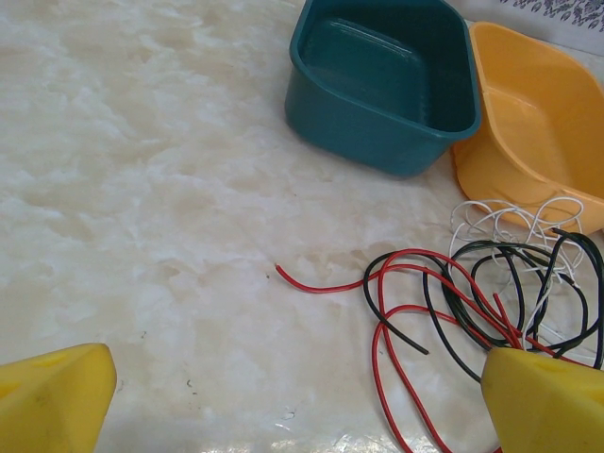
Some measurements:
After mirroring the image top-to-bottom, is the orange bin at pixel (535, 151) on the right or left side?
Answer: right
If the camera had to face away from the orange bin at pixel (535, 151), which way would it rotate, left or right?
Answer: left
